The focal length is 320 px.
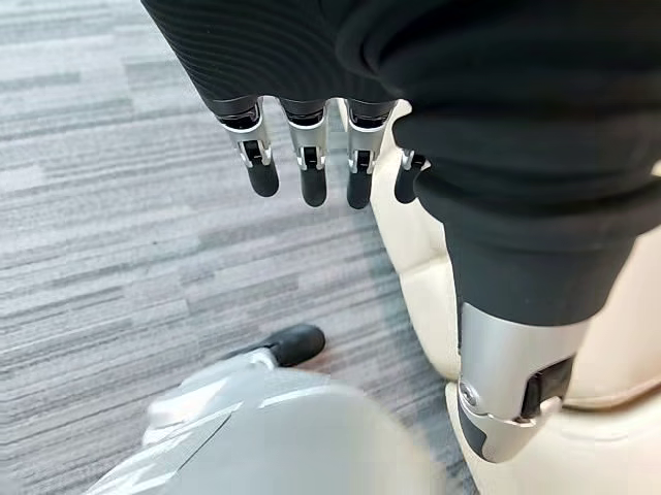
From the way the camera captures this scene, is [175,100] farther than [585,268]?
Yes

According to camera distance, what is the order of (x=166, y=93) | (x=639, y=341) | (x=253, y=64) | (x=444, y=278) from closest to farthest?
(x=253, y=64) → (x=639, y=341) → (x=444, y=278) → (x=166, y=93)

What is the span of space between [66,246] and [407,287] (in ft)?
1.93

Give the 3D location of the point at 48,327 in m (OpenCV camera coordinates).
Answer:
(-0.466, 0.099, 0.519)

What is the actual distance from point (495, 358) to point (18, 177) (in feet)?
2.55

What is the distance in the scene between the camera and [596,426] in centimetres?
33.1

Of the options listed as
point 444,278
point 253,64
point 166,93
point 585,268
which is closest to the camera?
point 585,268

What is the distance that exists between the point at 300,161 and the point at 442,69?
5.13 inches

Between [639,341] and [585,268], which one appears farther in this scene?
[639,341]

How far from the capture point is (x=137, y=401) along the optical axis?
527mm

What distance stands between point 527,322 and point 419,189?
0.112 feet

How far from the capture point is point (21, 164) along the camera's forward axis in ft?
1.83

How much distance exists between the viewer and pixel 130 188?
0.59 metres

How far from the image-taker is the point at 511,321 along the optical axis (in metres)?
0.07

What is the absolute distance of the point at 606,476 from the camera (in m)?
0.32

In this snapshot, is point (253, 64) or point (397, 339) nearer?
point (253, 64)

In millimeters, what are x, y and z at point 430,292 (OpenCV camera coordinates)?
(145, 42, 510)

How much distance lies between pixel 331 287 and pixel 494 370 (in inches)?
22.30

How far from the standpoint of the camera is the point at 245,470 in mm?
104

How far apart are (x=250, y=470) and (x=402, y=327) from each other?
22.69 inches

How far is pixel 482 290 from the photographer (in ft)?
0.21

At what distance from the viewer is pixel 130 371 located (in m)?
0.53

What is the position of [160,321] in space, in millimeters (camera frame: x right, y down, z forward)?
(-305, 95, 558)
